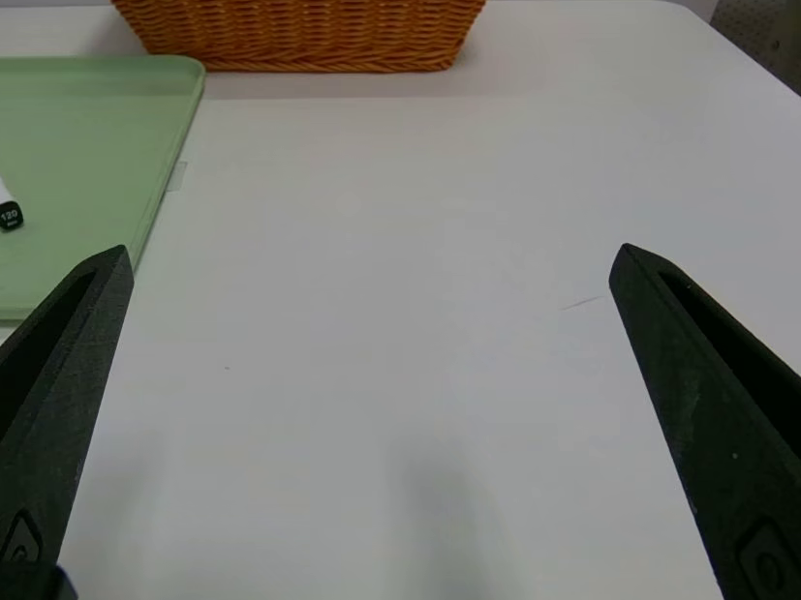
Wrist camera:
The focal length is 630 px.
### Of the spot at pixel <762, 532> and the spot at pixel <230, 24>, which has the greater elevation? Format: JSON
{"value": "spot at pixel <762, 532>"}

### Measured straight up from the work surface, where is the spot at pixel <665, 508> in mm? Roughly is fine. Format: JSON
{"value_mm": 0}

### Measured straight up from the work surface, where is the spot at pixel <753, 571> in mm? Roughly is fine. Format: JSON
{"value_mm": 107}

